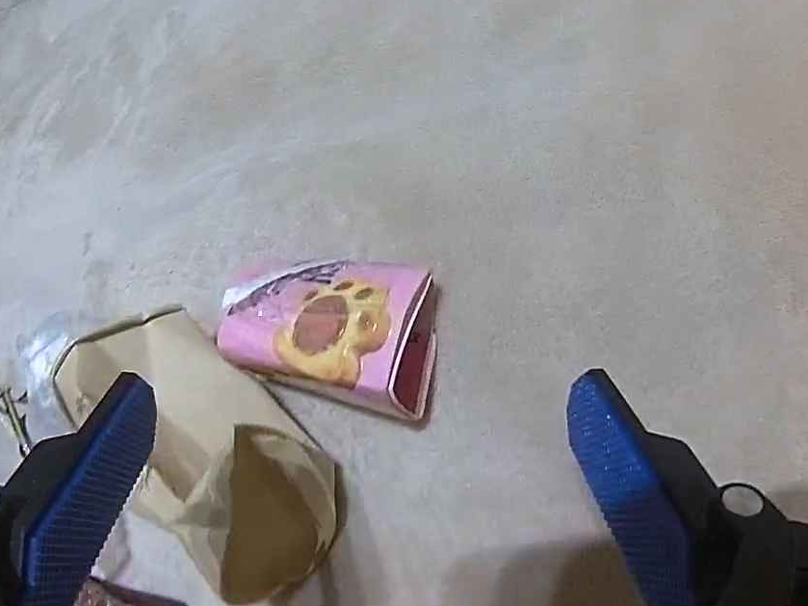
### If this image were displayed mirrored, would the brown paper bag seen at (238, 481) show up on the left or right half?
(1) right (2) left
1

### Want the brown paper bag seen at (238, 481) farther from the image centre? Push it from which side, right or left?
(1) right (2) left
1

